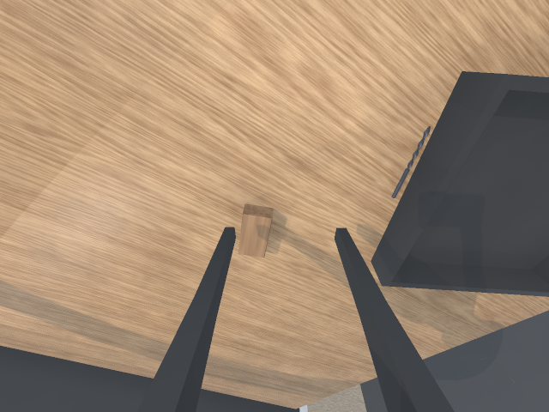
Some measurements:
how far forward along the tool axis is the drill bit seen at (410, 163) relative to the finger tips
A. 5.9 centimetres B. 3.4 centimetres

B

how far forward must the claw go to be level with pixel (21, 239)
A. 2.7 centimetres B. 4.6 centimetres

B

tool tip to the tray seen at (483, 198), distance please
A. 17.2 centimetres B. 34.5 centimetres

A

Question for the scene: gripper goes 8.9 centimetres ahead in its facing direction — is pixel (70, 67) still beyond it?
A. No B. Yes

A

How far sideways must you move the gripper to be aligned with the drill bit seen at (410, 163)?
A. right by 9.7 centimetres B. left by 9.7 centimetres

A

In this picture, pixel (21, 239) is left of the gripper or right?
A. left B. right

A

